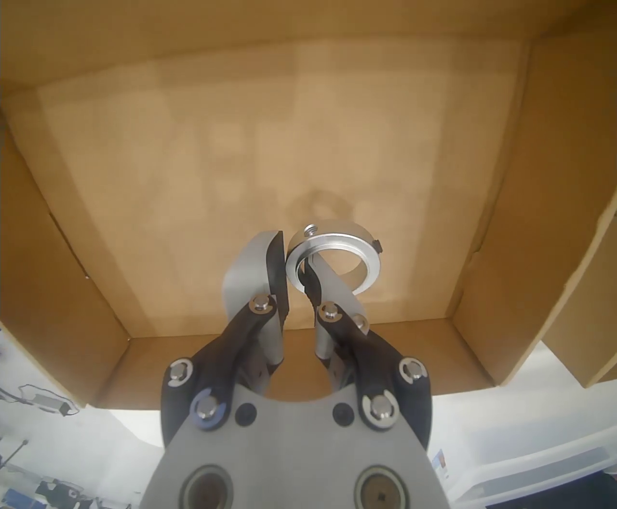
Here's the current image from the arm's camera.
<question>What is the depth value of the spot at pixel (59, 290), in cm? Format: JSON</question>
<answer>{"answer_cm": 14.9}</answer>
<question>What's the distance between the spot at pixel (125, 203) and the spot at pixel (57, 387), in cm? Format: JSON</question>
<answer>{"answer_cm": 13.7}</answer>
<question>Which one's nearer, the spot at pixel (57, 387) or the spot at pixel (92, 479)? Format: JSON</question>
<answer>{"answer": "spot at pixel (57, 387)"}</answer>
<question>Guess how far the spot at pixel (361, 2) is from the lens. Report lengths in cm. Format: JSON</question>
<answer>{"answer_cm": 9.0}</answer>
